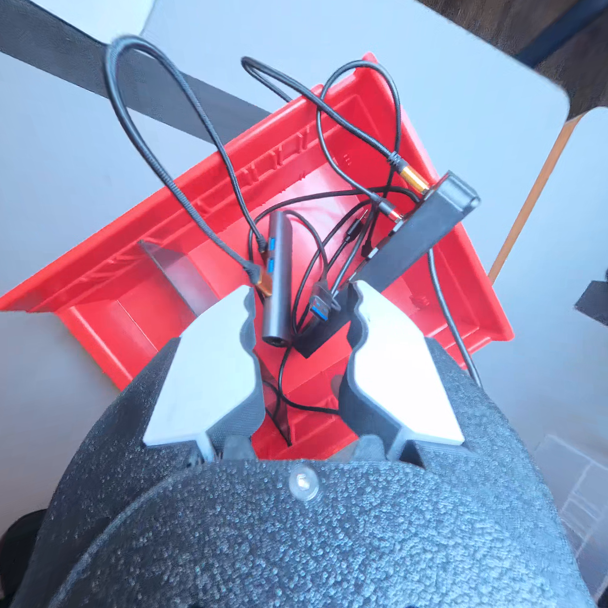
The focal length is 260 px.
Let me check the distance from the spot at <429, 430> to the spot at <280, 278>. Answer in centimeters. 14.6 centimeters.
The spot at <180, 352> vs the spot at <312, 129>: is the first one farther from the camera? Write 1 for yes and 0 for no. 0
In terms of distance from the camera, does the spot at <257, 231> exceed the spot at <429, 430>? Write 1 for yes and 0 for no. 1
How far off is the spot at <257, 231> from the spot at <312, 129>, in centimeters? 8.3 centimeters.
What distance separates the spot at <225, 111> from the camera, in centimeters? 24.3 centimeters.
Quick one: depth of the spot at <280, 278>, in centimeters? 19.1 centimeters.
